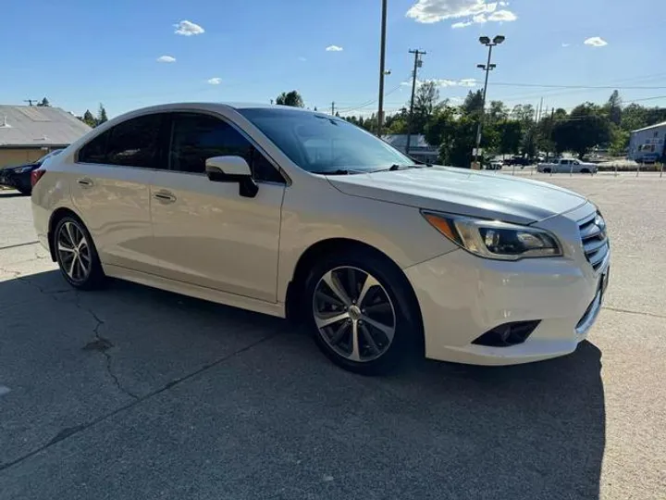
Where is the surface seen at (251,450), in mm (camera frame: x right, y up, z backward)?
(-397, -971, -2377)

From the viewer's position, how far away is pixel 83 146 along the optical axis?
184 inches

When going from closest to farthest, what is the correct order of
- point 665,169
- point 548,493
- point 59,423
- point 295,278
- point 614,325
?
point 548,493 → point 59,423 → point 295,278 → point 614,325 → point 665,169

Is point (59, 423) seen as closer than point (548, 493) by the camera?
No

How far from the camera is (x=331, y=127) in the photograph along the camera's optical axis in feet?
13.5

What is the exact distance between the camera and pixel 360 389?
2.95 meters

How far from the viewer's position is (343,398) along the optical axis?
9.38ft

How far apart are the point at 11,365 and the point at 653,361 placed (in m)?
4.32

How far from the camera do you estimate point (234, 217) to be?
11.2ft

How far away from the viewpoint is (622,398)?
9.33 feet

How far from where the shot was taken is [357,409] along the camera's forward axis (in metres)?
2.74

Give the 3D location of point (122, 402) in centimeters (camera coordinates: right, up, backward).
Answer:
(-121, -88, -282)

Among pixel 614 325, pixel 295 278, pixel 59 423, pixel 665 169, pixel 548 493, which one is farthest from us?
pixel 665 169

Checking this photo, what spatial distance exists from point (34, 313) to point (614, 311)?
200 inches

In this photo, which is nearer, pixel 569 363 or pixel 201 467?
pixel 201 467

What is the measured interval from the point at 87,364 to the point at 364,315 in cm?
191

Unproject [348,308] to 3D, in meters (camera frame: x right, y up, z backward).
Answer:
(0.10, -0.37, -3.07)

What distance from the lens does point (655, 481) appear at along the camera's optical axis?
2162 mm

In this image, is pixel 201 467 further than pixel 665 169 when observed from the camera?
No

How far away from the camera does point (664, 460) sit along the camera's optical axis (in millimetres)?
2307

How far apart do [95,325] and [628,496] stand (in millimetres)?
3751

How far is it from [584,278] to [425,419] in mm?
1162

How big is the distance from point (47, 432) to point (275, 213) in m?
1.75
